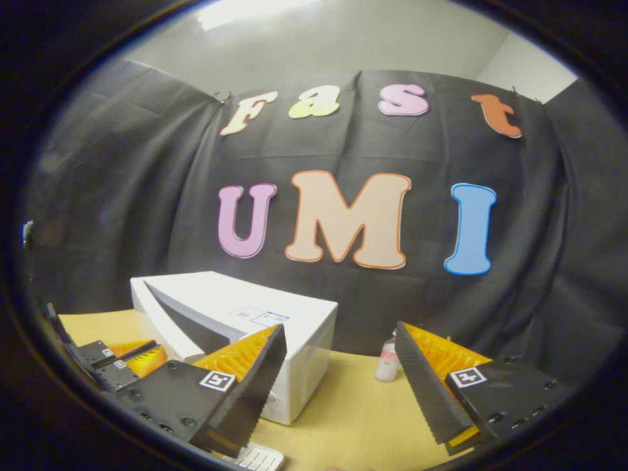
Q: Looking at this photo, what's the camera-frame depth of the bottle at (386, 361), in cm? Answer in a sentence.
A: The depth is 40.7cm.
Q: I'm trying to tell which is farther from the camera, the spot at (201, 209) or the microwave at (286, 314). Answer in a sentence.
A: That would be the spot at (201, 209).
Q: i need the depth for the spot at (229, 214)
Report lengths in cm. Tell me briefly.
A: 77.4cm or so.
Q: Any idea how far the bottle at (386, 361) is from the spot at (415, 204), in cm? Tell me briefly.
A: About 48.7cm.
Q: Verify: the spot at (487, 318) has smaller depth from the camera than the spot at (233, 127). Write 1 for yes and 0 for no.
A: 1
